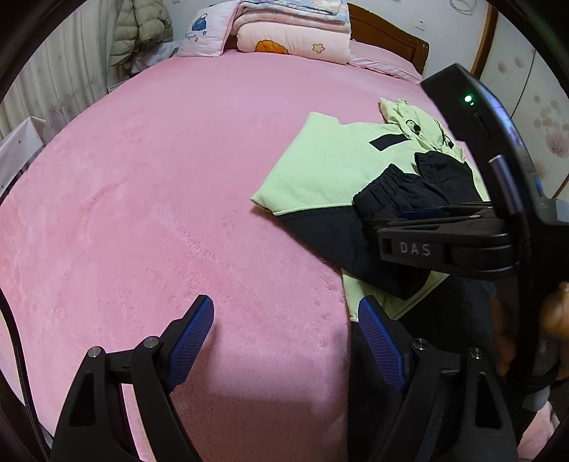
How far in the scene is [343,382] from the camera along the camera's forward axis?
0.139 meters

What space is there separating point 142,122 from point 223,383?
1.617 feet

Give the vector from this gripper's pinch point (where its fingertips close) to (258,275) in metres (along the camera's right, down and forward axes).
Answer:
(-0.021, -0.004, 0.057)

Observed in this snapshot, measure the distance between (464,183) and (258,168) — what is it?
1.293 feet

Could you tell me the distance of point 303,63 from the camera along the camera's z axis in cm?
76.0

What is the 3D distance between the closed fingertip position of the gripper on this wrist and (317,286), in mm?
64

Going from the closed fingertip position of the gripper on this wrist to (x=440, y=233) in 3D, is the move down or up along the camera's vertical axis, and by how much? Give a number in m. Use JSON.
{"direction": "up", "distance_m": 0.038}

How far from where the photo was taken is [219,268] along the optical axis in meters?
0.188

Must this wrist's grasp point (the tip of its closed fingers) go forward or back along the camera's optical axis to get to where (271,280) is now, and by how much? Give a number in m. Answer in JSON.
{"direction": "forward", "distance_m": 0.056}

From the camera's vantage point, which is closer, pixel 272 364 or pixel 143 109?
pixel 272 364

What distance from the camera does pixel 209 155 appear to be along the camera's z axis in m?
0.283

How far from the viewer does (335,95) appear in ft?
1.684

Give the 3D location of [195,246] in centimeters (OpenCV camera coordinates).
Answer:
(-8.5, 0.5, 19.8)

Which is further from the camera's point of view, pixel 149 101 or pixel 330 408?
pixel 149 101

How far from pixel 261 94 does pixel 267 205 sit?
406mm

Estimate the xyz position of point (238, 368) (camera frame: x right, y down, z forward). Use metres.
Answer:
(-0.034, 0.096, 0.142)

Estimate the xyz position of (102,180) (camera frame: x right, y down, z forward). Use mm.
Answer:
(-285, -95, 246)

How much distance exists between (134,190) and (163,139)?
0.427ft

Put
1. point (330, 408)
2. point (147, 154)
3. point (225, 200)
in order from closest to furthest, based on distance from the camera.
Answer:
point (330, 408) → point (225, 200) → point (147, 154)

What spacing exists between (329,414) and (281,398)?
0.132 ft

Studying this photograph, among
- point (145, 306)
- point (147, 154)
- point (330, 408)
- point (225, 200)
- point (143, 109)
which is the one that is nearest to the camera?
point (330, 408)

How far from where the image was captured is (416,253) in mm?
99

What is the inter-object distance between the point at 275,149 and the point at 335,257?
0.646ft

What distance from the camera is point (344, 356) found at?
15.1 centimetres

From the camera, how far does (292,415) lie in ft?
0.402

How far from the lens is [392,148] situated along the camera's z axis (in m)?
0.337

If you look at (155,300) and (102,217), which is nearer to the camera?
(155,300)
